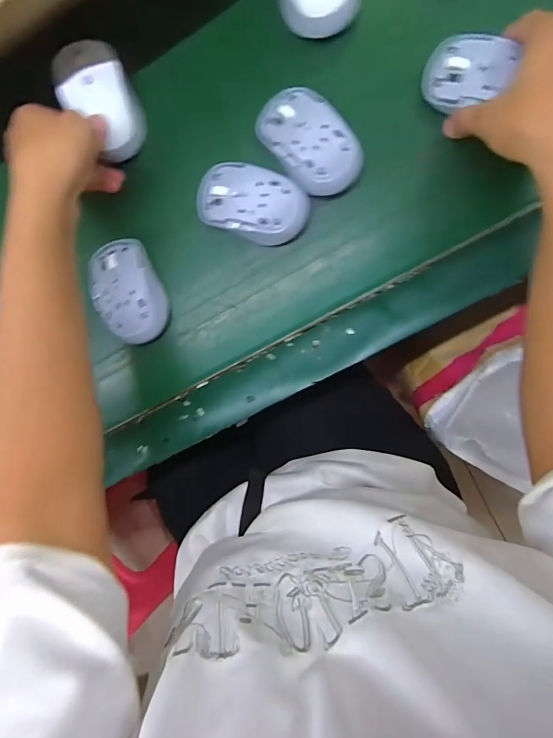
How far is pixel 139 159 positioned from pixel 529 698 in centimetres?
50.1

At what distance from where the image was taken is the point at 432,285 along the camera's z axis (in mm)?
384

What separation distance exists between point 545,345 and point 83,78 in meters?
0.452

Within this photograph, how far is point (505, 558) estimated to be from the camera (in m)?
0.294

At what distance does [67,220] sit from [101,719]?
326mm

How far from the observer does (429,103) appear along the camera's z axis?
1.163ft

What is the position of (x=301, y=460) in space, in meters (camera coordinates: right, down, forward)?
(0.033, 0.121, 0.537)

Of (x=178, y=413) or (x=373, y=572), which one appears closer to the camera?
(x=373, y=572)

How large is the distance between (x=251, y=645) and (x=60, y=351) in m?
0.249

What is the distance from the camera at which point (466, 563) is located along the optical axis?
26.5 cm

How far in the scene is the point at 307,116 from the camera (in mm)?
350

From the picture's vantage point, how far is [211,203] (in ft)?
1.244

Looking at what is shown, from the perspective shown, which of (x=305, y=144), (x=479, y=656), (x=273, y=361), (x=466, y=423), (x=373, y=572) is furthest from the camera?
(x=466, y=423)

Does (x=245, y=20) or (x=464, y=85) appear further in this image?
(x=245, y=20)

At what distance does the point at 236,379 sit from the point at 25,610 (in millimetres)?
246

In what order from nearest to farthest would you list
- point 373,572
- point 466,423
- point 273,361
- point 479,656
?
point 479,656
point 373,572
point 273,361
point 466,423

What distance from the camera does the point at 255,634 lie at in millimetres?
272

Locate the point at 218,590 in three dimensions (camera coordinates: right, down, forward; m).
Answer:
(-0.045, 0.171, 0.315)

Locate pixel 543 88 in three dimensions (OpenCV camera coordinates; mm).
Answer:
(178, -187, 272)

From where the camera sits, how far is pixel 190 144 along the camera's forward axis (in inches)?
16.69

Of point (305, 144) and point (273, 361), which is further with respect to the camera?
point (273, 361)

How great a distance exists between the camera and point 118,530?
1232 mm

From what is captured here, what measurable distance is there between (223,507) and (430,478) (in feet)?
0.868
